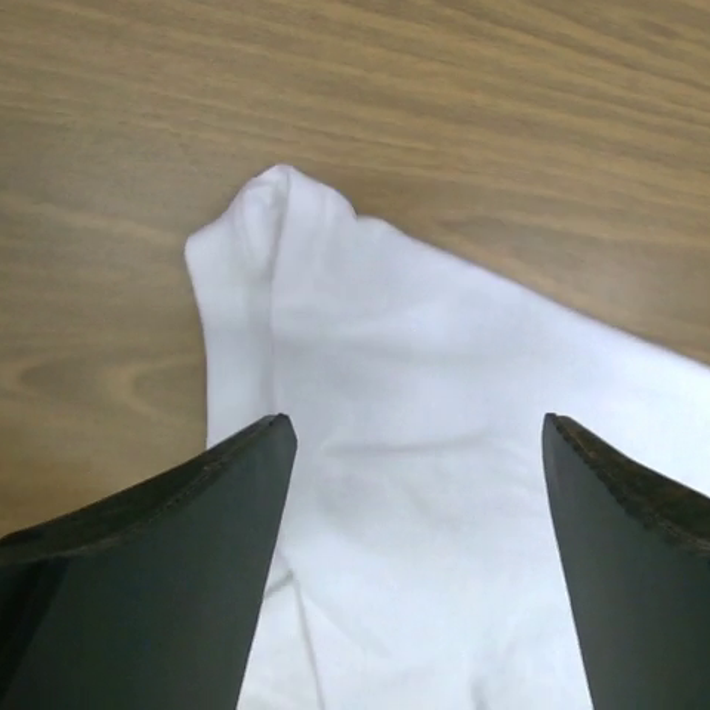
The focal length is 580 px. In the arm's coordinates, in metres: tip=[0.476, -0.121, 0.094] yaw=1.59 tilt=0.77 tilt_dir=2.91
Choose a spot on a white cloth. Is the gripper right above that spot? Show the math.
White cloth: at (416, 369)
Spot straight below the gripper: (376, 376)
Offset right in the picture ~ 0.015 m
Offset up in the picture ~ 0.002 m
Picture right, in the arm's axes = (cos(yaw), sin(yaw)) = (cos(1.59), sin(1.59)) = (-0.019, 1.000)
Picture up, in the arm's axes = (-sin(yaw), cos(yaw)) = (-1.000, -0.019)
Move = offset right * picture right + offset up * picture up = 0.015 * (-0.019, 1.000) + 0.002 * (-1.000, -0.019) = (-0.002, 0.015) m
Target = tip + move = (0.476, -0.121) + (-0.002, 0.015) = (0.474, -0.106) m
Distance to move = sqrt((-0.002)**2 + 0.015**2) = 0.015 m
Lined up (within 0.02 m)? 0.015 < 0.02, so yes
